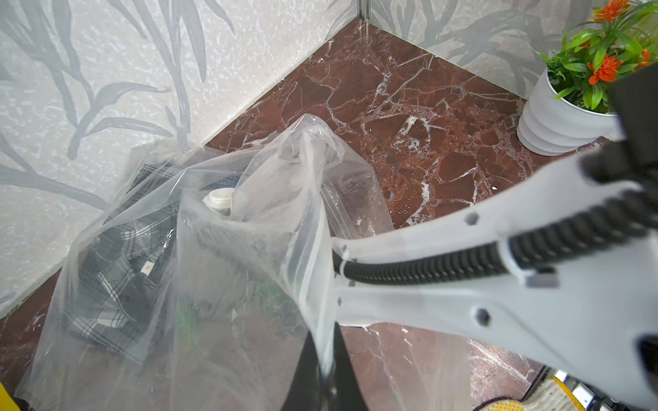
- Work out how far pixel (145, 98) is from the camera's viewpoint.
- About 45.0 cm.
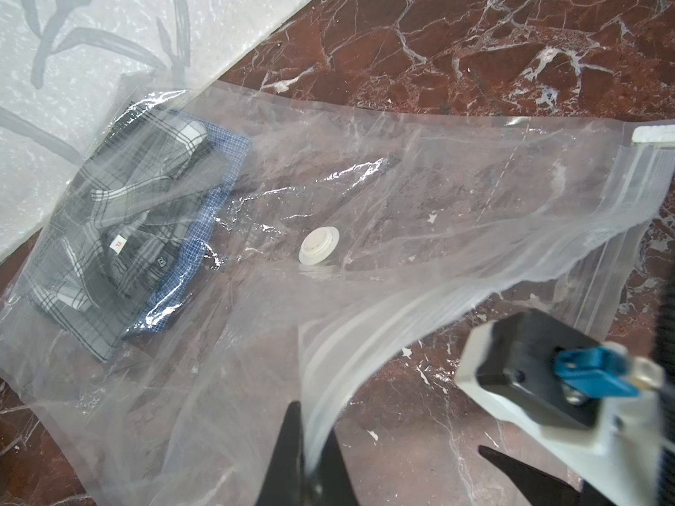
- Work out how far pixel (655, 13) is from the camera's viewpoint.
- About 36.5 cm.
